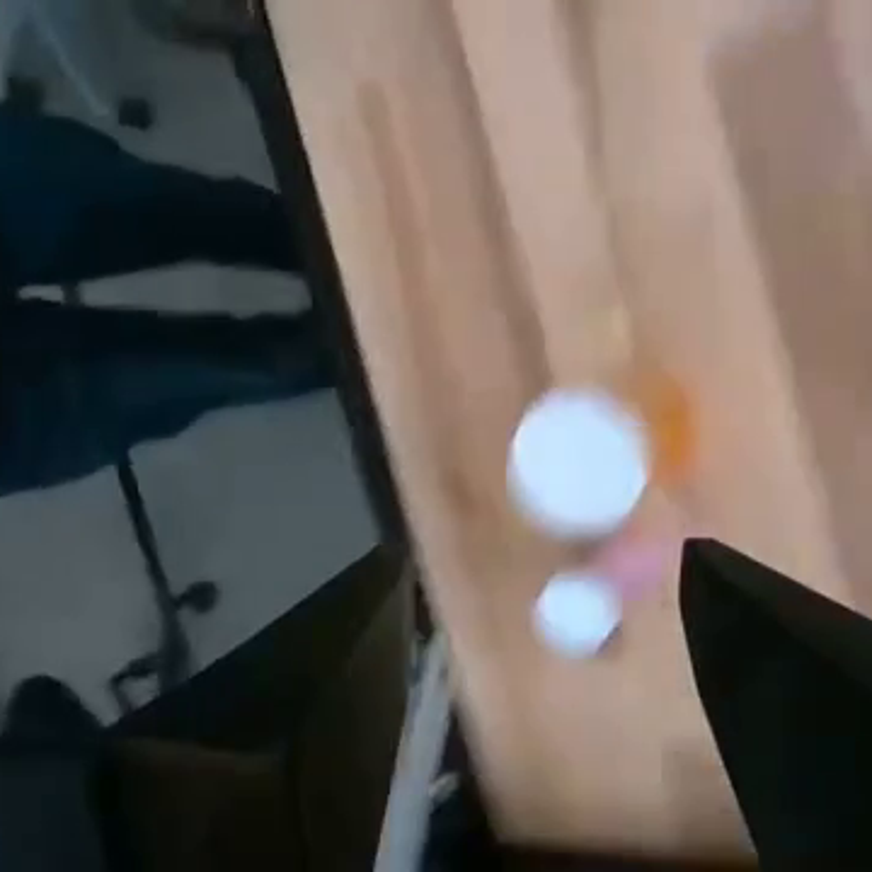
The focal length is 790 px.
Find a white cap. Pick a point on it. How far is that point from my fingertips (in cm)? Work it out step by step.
Where the fingertips would meet: at (561, 572), depth ≈ 10.9 cm
White cap: at (577, 473), depth ≈ 25.1 cm
Forward = object depth − fingertip depth = 25.1 − 10.9 = 14.2 cm
Right of the fingertips ≈ 1.9 cm
Down from the fingertips ≈ -0.7 cm
Distance = √(forward² + right² + down²) = √(14.2² + 1.9² + (-0.7)²) = 14.3 cm
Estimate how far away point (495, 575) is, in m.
0.358
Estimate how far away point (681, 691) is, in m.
0.321
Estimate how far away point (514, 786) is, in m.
0.380
